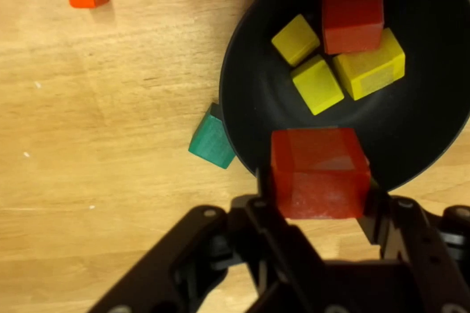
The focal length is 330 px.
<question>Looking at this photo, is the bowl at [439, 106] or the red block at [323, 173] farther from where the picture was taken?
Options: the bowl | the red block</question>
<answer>the bowl</answer>
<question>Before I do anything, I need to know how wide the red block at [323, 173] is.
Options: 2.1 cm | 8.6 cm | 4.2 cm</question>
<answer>4.2 cm</answer>
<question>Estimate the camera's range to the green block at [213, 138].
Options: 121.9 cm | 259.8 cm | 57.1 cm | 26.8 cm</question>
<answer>26.8 cm</answer>
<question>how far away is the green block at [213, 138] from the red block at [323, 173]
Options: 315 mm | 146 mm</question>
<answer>146 mm</answer>
